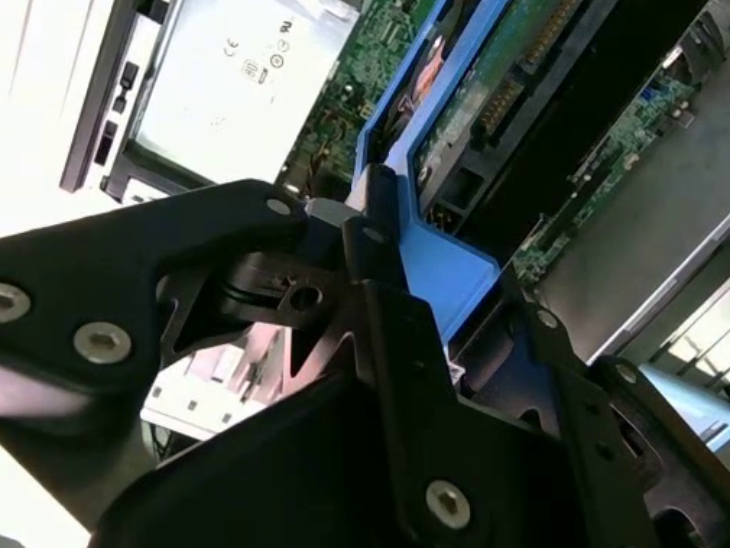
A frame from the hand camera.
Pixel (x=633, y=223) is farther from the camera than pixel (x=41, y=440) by 13.9 in.
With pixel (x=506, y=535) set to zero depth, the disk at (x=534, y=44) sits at 1.9 in.
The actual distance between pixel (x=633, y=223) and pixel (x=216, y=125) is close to 12.1 in.
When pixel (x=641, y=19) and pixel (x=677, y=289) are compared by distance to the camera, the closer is pixel (x=641, y=19).
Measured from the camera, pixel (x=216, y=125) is 12.0 in away.
